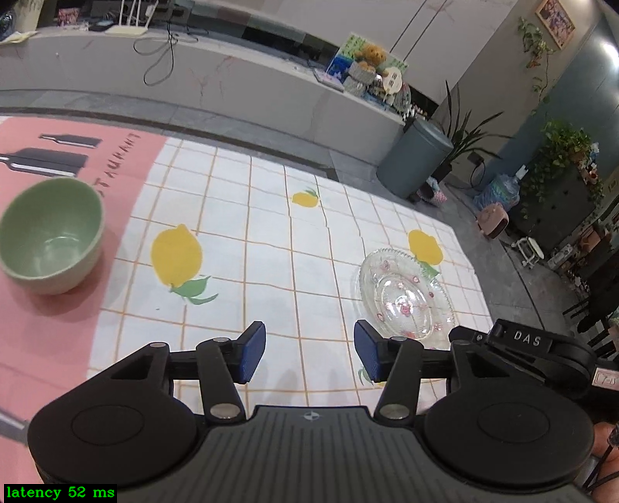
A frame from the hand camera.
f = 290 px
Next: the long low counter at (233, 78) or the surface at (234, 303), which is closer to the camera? the surface at (234, 303)
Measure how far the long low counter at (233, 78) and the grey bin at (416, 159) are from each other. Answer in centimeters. 91 cm
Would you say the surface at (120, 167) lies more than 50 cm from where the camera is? no
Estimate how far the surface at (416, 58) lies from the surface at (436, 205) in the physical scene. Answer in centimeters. 87 cm
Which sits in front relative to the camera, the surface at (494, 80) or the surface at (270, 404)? the surface at (270, 404)
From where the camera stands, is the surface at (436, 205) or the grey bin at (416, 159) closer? the grey bin at (416, 159)
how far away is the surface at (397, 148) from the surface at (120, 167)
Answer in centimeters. 132 cm
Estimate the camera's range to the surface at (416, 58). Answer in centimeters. 122 cm
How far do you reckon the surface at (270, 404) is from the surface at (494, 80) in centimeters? 204 cm
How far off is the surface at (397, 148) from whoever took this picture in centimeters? 132 cm
